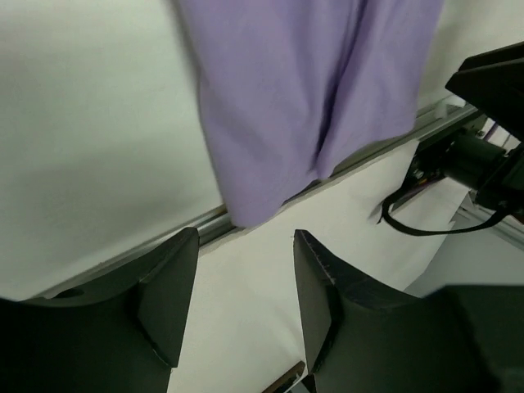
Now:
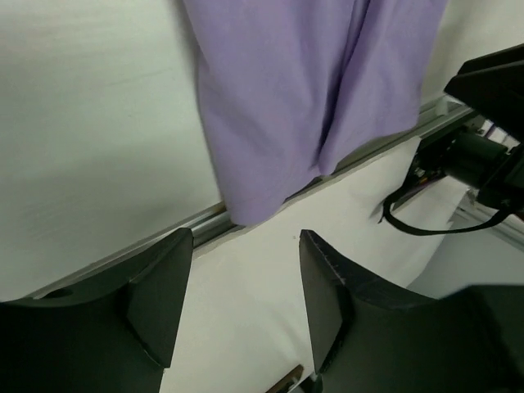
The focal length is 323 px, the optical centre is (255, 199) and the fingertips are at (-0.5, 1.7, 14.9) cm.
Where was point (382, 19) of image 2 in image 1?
[375, 32]
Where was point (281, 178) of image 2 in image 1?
[279, 182]
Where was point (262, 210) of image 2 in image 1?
[261, 213]
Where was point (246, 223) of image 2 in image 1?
[245, 225]
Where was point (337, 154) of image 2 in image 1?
[334, 158]
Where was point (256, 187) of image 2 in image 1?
[256, 191]
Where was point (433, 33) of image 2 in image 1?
[428, 41]
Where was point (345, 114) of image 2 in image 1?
[340, 121]
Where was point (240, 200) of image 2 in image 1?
[240, 203]
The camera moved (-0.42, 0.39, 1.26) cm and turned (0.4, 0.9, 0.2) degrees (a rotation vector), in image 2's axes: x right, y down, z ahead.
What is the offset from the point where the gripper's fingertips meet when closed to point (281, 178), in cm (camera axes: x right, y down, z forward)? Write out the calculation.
In image 1: (279, 182)
Lens distortion: small
Corrected for the turn = (279, 182) rotated by (-0.4, -0.9, -0.2) degrees = (274, 184)
Shift in x = 274 - 281 = -7 px, too small to triangulate
Estimated depth ~ 23.0 cm
Right of the camera = (x - centre x) * depth / focal length = (281 - 255) * 23.0 / 323 = 1.9 cm
Down from the camera = (y - centre y) * depth / focal length = (178 - 199) * 23.0 / 323 = -1.5 cm
Offset = (right, down, depth) - fingertips = (1.9, -1.5, 23.0) - (-0.5, 1.7, 14.9) = (2.4, -3.2, 8.1) cm
Is that point where the fingertips would close? no
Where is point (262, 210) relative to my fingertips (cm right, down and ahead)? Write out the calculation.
In image 1: (261, 213)
Lens distortion: small
Corrected for the turn = (261, 213) rotated by (-0.4, -0.9, -0.2) degrees = (256, 215)
Shift in x = 256 - 262 = -6 px, too small to triangulate
Estimated depth ~ 23.1 cm
Right of the camera = (x - centre x) * depth / focal length = (262 - 255) * 23.1 / 323 = 0.5 cm
Down from the camera = (y - centre y) * depth / focal length = (210 - 199) * 23.1 / 323 = 0.8 cm
Offset = (right, down, depth) - fingertips = (0.5, 0.8, 23.1) - (-0.5, 1.7, 14.9) = (1.0, -0.9, 8.2) cm
Is that point where the fingertips would close? no
